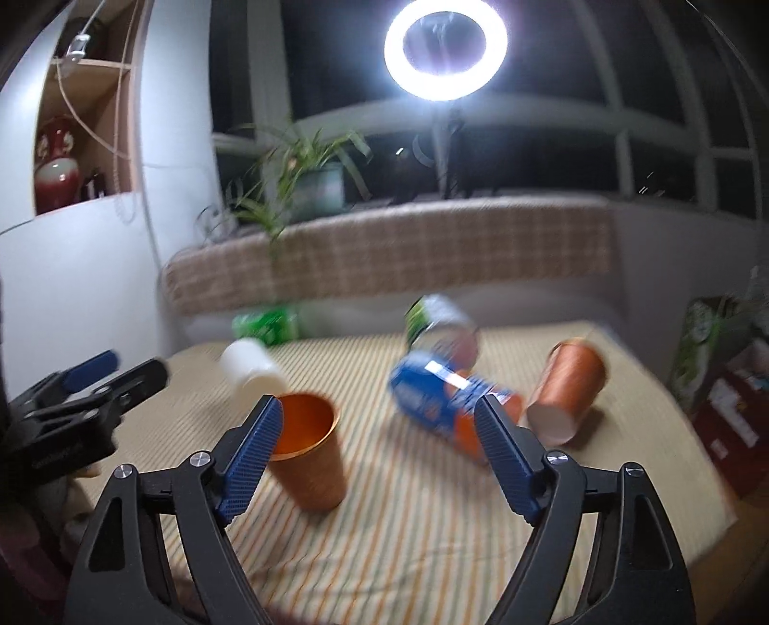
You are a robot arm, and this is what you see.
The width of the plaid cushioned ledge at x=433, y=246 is 0.140 m.
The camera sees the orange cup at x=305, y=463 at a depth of 0.170 m.
